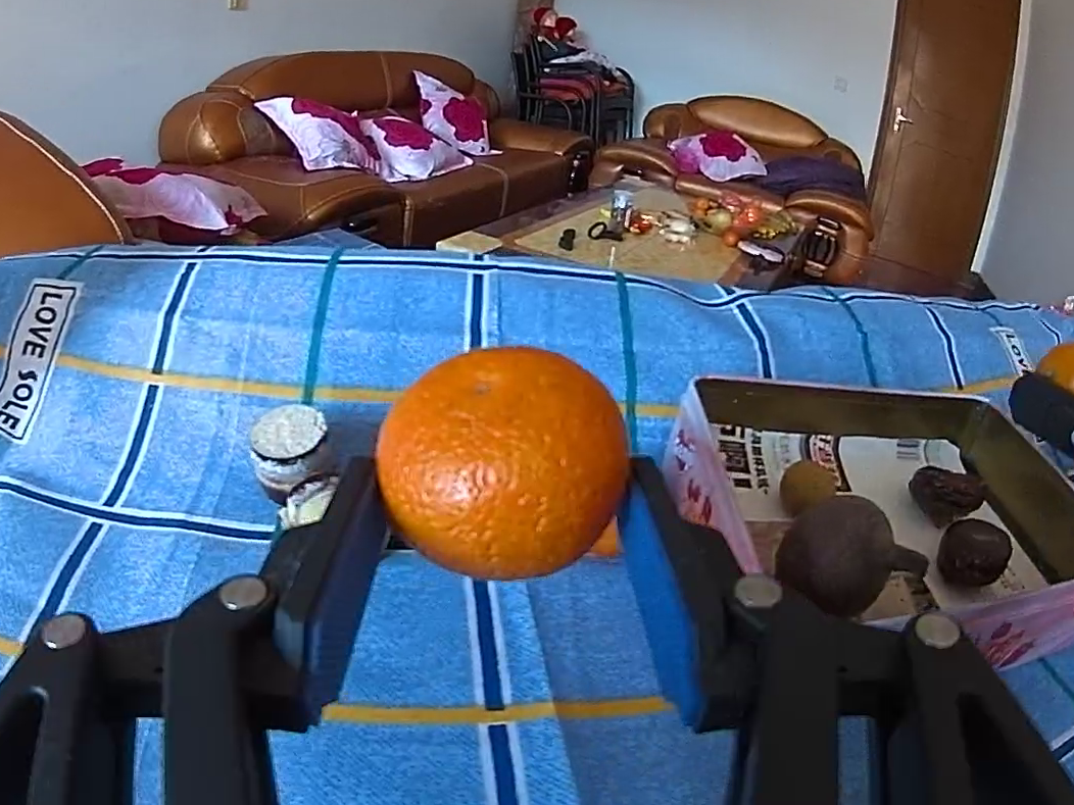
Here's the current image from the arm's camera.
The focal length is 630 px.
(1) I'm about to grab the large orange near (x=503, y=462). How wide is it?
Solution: To fit around the large orange near (x=503, y=462), the fingers should spread 1.7 inches.
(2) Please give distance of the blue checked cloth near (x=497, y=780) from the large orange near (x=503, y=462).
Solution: In the real scene, the blue checked cloth near (x=497, y=780) and the large orange near (x=503, y=462) are separated by 4.5 inches, point to point.
